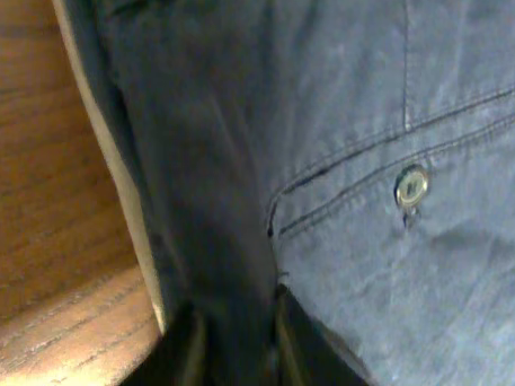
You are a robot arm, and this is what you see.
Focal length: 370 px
Q1. Figure out the three-component gripper-frame offset to the buttoned pocket at (x=420, y=149). Roughly is fine. Reply in plain English.
A1. 3 in right, 1 in up and 2 in forward.

